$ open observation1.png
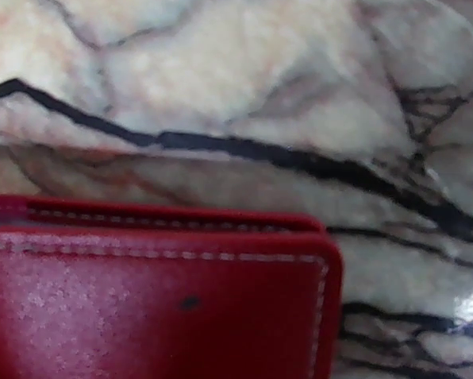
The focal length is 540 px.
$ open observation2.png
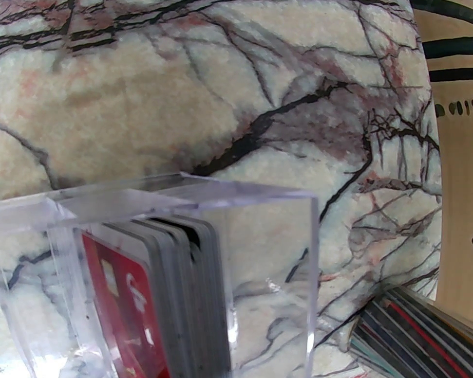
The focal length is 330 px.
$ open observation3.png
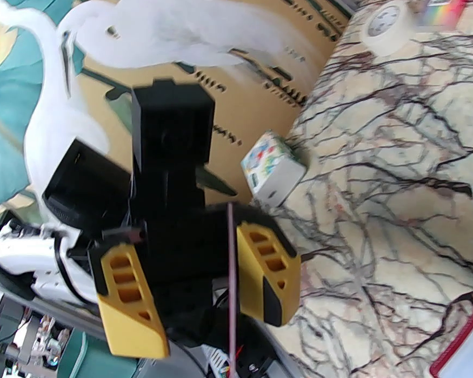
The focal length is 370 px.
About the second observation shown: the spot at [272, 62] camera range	15 cm
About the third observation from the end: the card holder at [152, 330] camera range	9 cm
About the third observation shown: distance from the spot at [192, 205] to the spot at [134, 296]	9 cm
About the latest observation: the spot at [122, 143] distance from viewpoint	73 cm
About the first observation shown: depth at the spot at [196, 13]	9 cm
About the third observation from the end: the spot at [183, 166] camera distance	10 cm
